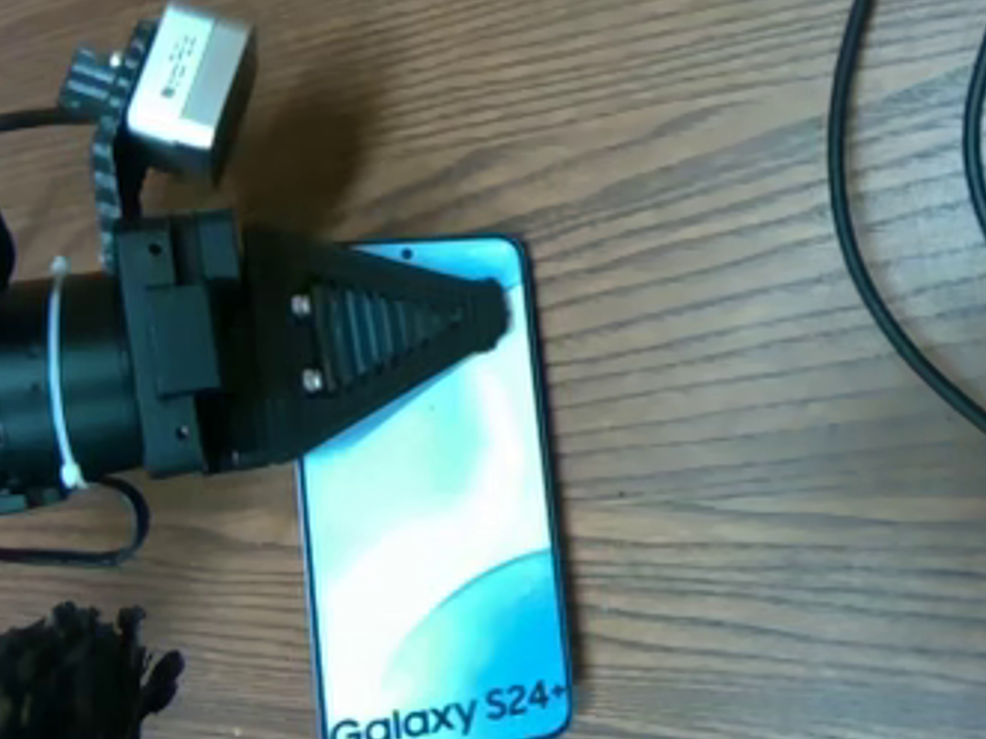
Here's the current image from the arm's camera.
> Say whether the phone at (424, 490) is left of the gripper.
yes
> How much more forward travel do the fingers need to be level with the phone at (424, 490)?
Approximately 18.3 cm.
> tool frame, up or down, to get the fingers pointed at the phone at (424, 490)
Down.
